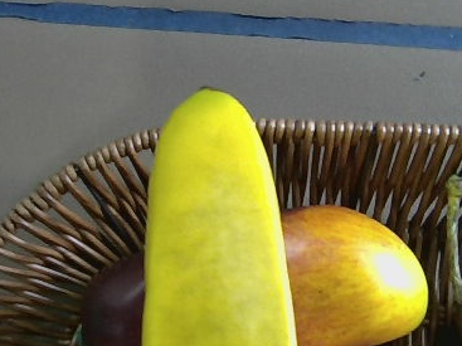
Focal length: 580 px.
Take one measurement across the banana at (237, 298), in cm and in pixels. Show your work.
Real span ≈ 2.9 cm
Endpoints: (144, 302), (289, 296)
Span in the image = √((289 - 144)² + (302 - 296)²) = 145 px
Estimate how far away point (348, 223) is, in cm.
20.0
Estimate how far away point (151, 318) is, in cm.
11.6
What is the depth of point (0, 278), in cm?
22.9
